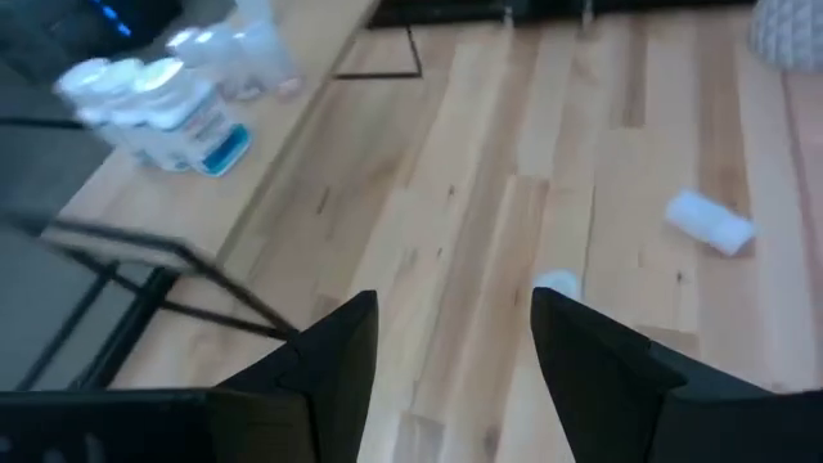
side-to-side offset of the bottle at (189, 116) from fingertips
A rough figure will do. left by 18 cm
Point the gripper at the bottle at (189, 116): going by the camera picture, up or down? up
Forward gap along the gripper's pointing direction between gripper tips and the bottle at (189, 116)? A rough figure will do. 22 cm
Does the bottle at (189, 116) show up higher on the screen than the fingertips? yes
